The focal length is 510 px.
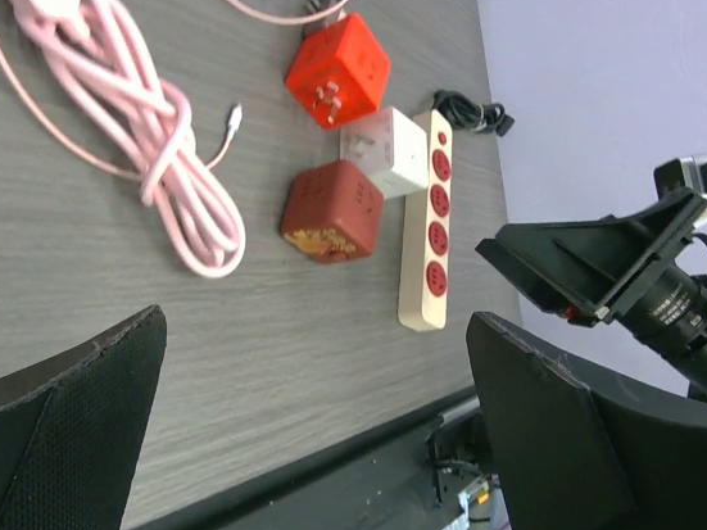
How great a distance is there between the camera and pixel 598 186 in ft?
2.533

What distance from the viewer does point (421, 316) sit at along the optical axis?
488 mm

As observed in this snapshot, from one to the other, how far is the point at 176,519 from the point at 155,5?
31.2cm

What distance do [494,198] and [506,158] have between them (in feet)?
0.423

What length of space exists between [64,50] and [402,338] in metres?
0.368

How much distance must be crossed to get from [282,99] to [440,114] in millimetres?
296

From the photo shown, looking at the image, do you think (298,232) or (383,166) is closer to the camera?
(298,232)

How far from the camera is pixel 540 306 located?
426 millimetres

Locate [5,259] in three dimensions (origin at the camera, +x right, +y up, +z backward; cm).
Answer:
(-16.2, 0.2, -22.6)

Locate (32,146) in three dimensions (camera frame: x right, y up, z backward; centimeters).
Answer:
(-16.0, 5.9, -24.2)

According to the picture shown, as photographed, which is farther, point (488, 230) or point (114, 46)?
point (488, 230)

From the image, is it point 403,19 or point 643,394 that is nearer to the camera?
point 643,394

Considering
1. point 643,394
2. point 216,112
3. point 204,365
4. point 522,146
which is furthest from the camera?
point 522,146

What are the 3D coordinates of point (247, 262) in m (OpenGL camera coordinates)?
(-0.074, 0.002, -0.348)

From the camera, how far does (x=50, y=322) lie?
239 millimetres

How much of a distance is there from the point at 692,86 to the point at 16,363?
839mm

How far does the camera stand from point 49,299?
0.240 meters

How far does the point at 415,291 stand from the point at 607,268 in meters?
0.196

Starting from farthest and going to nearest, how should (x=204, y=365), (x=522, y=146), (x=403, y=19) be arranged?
(x=522, y=146), (x=403, y=19), (x=204, y=365)

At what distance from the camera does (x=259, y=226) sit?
1.190 feet

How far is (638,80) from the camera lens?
74.3 centimetres

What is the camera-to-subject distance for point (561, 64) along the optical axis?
2.646 ft

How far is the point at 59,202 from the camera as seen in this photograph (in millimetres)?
250
